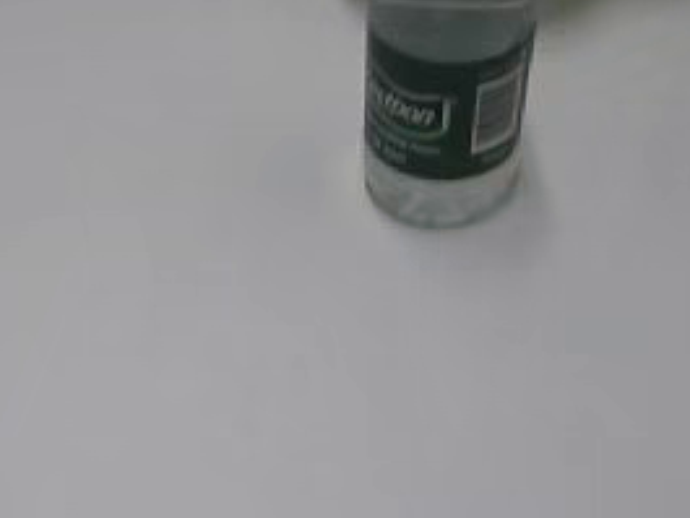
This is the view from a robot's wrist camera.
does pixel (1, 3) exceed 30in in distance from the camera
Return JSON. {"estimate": false}
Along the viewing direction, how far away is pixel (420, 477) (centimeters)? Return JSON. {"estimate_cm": 40.7}
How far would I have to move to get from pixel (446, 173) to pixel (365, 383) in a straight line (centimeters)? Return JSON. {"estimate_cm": 8.4}
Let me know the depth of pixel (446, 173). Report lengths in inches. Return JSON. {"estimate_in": 18.2}
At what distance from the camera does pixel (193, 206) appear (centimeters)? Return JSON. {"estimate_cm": 49.0}
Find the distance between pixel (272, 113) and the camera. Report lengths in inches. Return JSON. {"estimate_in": 20.7}
